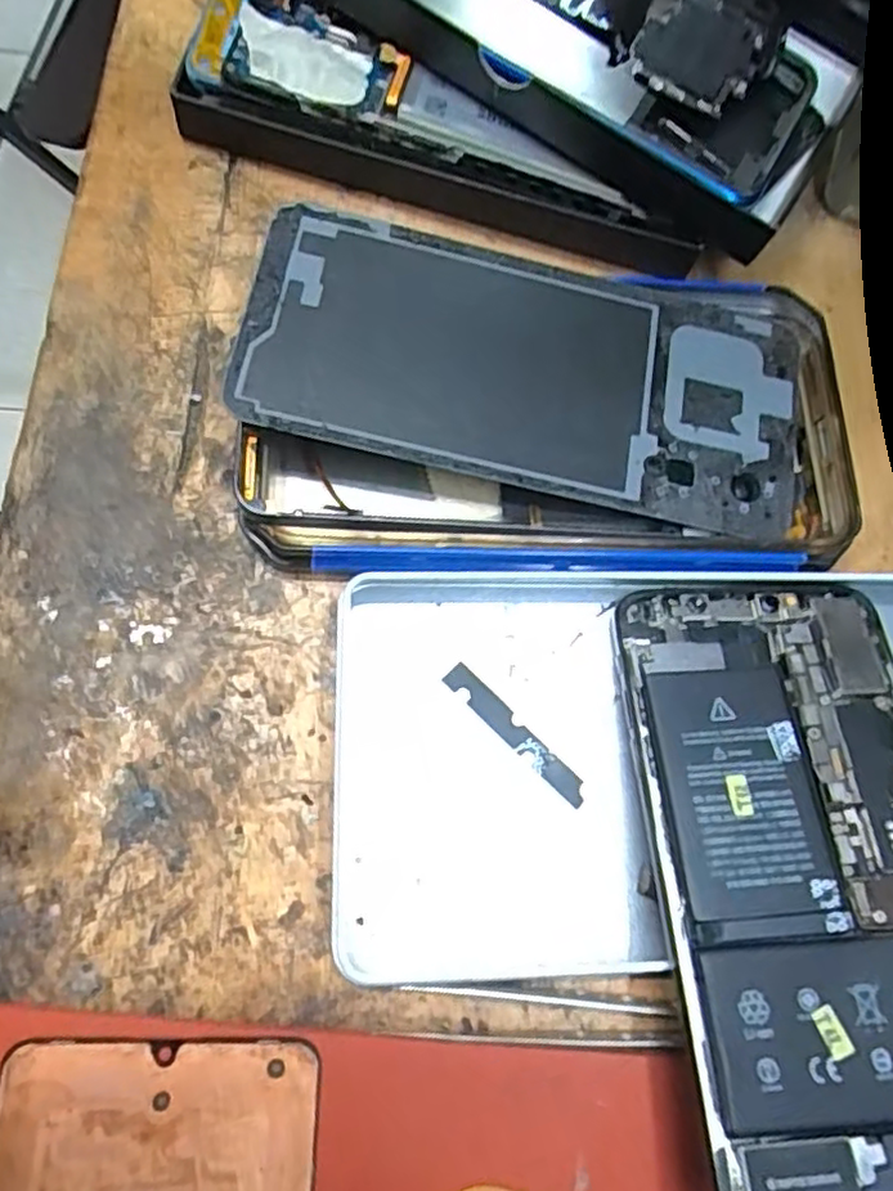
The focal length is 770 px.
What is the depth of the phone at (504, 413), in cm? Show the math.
Edge pixels: (224, 393), (836, 381)
Real size across the line of sight ≈ 17.3 cm
Size in pixels = √((836 − 224)² + (393 − 381)²) = 612 px
Depth = focal length × real size / size in pixels = 770 × 17.3 / 612 = 21.8 cm
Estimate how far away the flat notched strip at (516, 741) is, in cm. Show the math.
Edge pixels: (450, 670), (583, 798)
Real size across the line of sight ≈ 5.0 cm
Size in pixels = √((583 − 450)² + (798 − 670)²) = 185 px
Depth = focal length × real size / size in pixels = 770 × 5.0 / 185 = 20.8 cm
